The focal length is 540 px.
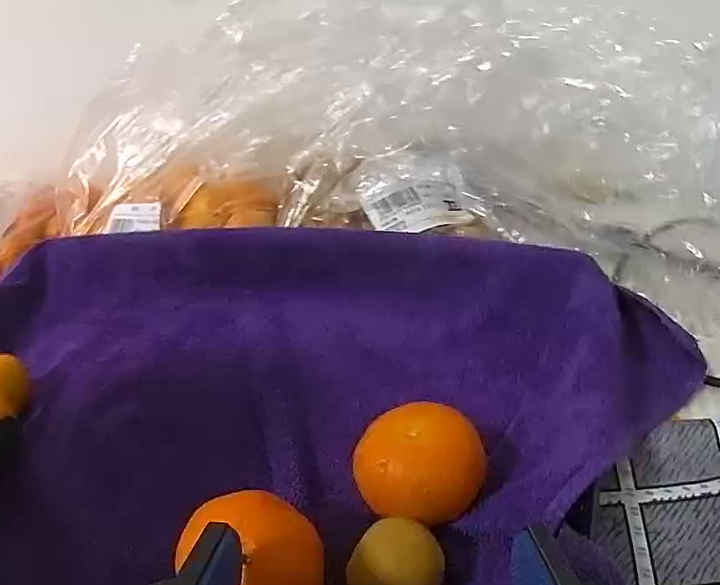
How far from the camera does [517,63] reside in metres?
0.269

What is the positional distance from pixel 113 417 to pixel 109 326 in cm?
7.5

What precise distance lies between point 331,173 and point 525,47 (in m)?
0.129

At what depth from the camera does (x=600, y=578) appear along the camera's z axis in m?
0.103

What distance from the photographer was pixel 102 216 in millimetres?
339

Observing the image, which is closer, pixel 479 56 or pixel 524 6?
pixel 479 56

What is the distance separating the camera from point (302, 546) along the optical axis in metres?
0.126

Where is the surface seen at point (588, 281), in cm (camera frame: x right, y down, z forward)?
(8.9, -0.7, 19.8)

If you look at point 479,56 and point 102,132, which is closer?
point 479,56

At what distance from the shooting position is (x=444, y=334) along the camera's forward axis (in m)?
0.225

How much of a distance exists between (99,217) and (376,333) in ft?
0.745

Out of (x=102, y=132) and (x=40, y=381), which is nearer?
(x=40, y=381)

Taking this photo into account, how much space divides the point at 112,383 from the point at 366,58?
239 mm

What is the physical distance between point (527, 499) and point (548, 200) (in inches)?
7.04

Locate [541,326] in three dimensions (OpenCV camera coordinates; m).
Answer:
(0.072, 0.012, 0.206)

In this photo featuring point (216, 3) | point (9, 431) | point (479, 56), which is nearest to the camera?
point (9, 431)

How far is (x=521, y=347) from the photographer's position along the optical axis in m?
0.207

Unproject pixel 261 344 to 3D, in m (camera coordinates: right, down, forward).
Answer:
(-0.044, 0.023, 0.239)

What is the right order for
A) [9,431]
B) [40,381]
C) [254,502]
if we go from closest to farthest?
[254,502] < [9,431] < [40,381]

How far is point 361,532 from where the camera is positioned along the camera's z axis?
0.512 ft

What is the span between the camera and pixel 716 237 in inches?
10.07

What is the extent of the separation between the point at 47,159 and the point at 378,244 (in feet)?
1.217

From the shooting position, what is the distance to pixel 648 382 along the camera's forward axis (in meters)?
0.186
